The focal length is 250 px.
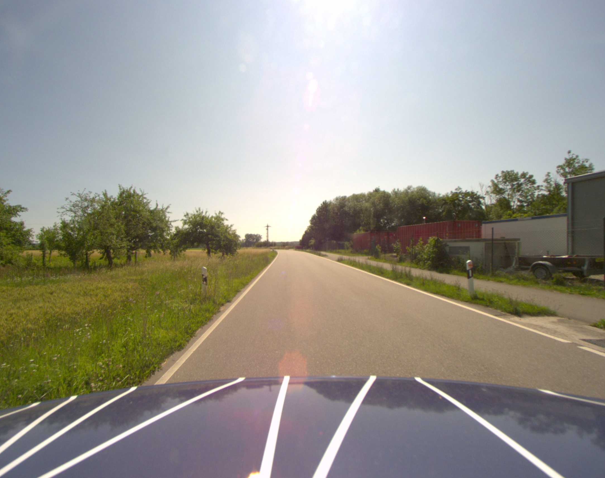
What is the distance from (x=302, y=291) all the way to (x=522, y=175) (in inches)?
2395

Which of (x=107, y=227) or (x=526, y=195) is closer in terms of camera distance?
(x=107, y=227)

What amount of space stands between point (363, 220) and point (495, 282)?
200 feet

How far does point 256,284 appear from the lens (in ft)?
36.4

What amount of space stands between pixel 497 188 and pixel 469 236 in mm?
44509

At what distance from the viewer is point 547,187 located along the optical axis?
44.7 m

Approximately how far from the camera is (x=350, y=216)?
68229mm

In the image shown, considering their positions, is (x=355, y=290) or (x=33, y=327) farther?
(x=355, y=290)

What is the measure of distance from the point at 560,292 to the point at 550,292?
28cm

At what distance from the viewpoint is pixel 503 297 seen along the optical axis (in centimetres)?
799

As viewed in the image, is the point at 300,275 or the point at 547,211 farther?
the point at 547,211

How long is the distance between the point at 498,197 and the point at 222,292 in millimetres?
61310

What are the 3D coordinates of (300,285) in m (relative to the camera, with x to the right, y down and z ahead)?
(-0.15, 2.00, 10.85)

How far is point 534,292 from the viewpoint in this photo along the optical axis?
27.5 ft

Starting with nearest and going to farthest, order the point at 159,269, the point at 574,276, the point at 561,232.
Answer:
1. the point at 574,276
2. the point at 159,269
3. the point at 561,232

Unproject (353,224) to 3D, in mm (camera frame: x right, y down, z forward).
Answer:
(13065, -3549, 67621)

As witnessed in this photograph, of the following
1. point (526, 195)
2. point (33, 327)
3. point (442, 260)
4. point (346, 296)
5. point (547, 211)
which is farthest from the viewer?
point (526, 195)

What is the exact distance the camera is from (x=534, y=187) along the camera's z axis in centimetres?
5221

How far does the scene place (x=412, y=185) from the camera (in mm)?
62727

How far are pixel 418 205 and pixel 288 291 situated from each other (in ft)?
183

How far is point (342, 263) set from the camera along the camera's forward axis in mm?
21568

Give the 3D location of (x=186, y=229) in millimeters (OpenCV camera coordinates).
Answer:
(-11532, -851, 24432)

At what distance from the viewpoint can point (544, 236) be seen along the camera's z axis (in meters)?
17.7
